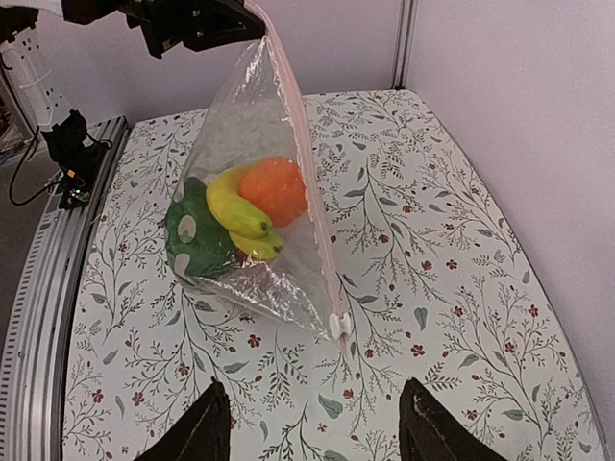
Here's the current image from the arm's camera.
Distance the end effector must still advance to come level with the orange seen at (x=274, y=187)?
24.6 centimeters
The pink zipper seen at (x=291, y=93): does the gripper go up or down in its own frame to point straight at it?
up
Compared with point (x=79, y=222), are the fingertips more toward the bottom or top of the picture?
bottom
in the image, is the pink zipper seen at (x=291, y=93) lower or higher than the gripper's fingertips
higher
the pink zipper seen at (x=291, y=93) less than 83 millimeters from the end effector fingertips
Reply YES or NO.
NO
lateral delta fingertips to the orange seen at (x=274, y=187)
left: 3.4 centimeters
